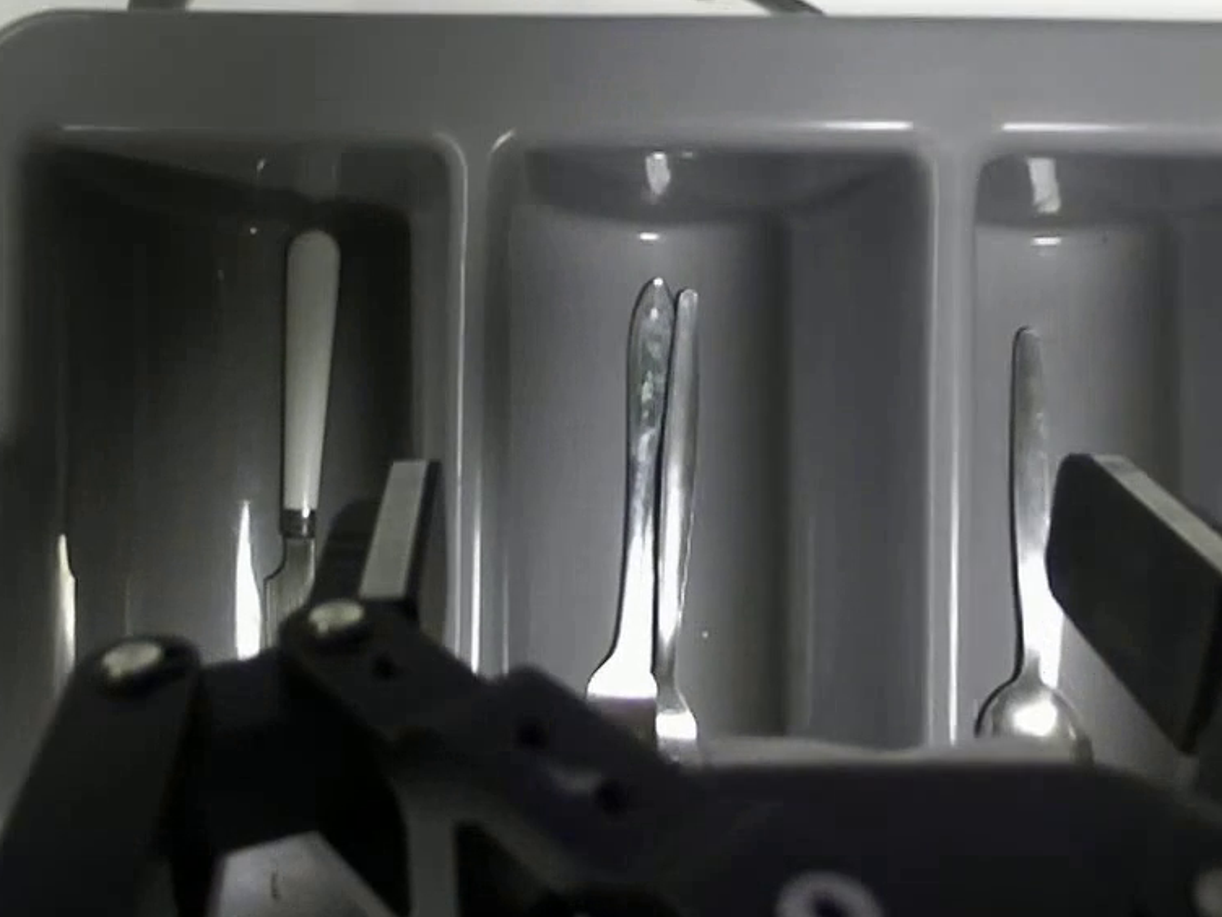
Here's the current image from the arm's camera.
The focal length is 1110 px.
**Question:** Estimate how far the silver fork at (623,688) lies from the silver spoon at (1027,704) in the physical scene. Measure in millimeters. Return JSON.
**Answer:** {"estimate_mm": 137}

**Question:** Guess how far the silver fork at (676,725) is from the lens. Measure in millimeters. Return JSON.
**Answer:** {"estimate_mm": 377}

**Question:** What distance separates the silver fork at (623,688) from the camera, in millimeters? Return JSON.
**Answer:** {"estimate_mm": 378}

